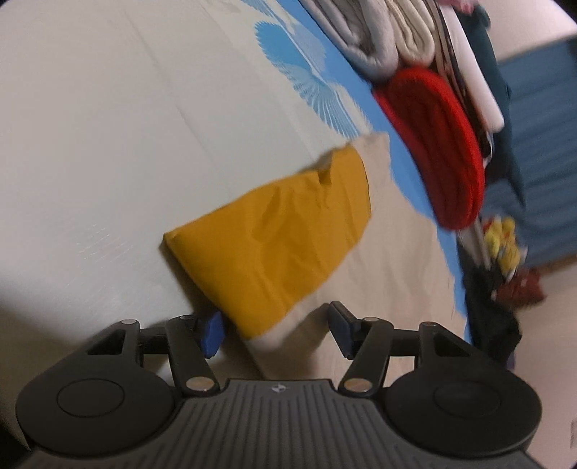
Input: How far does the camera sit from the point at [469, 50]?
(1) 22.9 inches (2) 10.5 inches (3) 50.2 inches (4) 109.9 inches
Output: 1
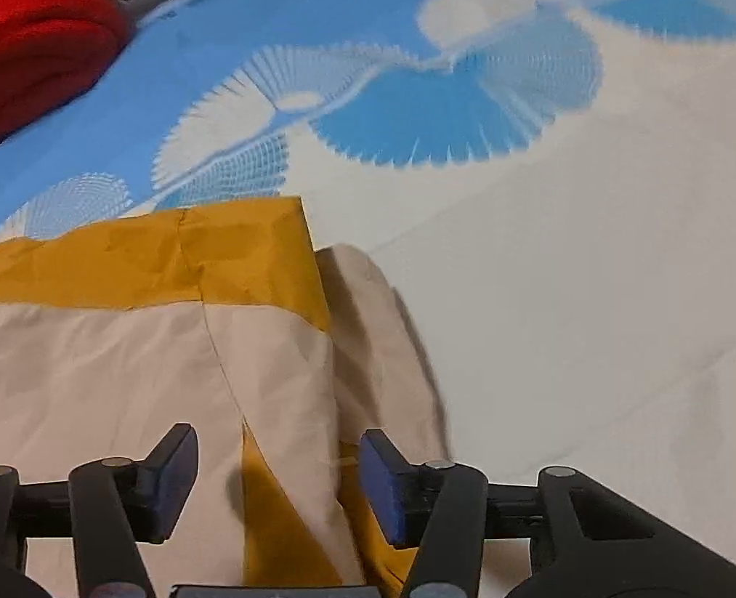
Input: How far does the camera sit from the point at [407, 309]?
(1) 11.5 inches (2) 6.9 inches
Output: 1
